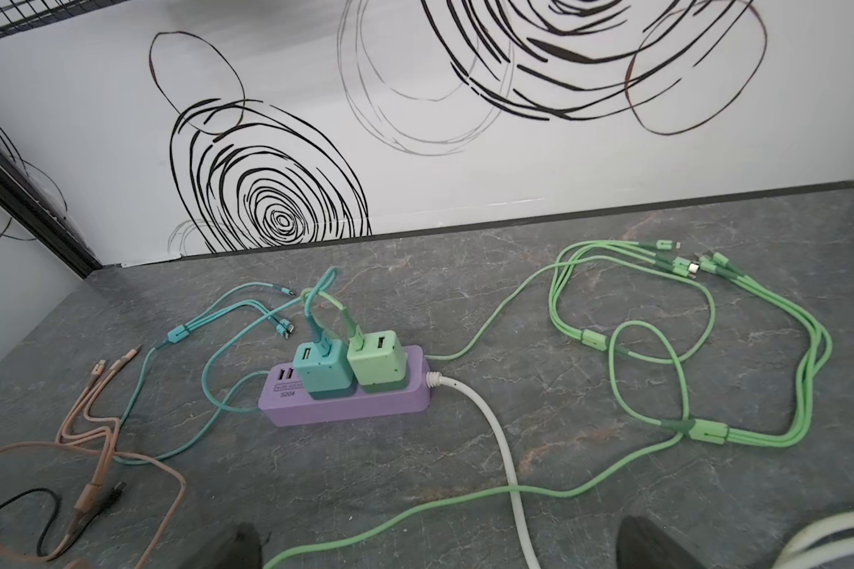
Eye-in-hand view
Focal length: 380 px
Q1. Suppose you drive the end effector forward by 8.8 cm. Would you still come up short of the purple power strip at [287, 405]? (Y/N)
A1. Y

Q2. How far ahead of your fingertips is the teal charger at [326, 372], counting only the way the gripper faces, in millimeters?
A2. 202 mm

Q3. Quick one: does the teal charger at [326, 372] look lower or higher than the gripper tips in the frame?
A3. higher

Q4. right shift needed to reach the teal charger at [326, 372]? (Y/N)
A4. N

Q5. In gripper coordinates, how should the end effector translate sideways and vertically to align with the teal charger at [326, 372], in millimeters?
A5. 88 mm left and 91 mm down

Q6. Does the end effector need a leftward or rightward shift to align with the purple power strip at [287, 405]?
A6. left

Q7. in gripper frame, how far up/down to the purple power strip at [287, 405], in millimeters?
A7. 136 mm down

